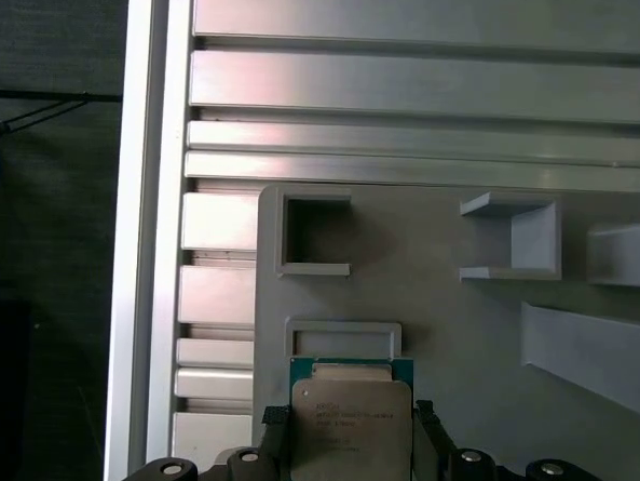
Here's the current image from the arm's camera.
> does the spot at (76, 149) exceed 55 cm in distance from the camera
yes
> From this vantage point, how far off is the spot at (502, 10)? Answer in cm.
That's 24.0 cm.
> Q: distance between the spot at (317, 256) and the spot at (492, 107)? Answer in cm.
Approximately 12.8 cm.
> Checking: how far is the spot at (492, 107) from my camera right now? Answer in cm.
About 23.7 cm.
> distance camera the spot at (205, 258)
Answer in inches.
I'd say 9.4 in.
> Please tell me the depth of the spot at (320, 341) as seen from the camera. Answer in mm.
214 mm or so.
